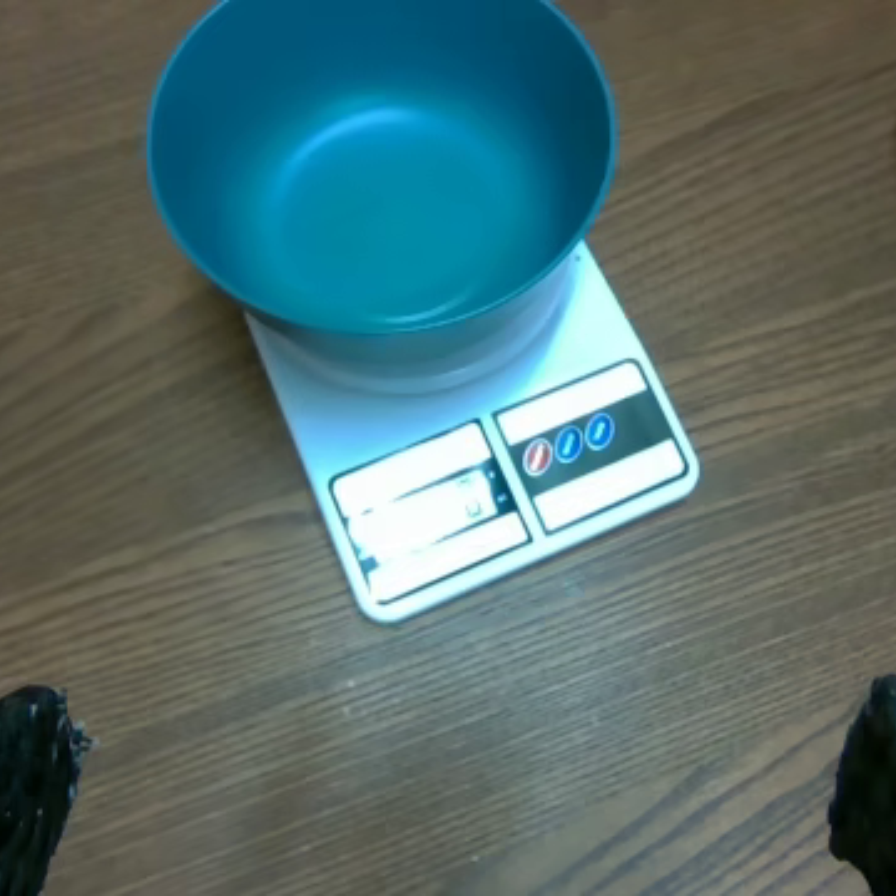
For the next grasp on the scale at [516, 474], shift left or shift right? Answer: right
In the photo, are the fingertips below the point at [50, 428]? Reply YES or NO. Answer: YES
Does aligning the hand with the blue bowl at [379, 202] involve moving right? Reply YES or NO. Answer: NO
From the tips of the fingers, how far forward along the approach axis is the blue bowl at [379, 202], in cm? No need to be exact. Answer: approximately 29 centimetres
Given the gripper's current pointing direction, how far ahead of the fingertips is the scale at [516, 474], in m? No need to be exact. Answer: approximately 0.22 metres
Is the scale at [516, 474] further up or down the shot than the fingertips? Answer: up
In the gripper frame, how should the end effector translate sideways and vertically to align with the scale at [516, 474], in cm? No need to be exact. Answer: right by 2 centimetres; down by 8 centimetres
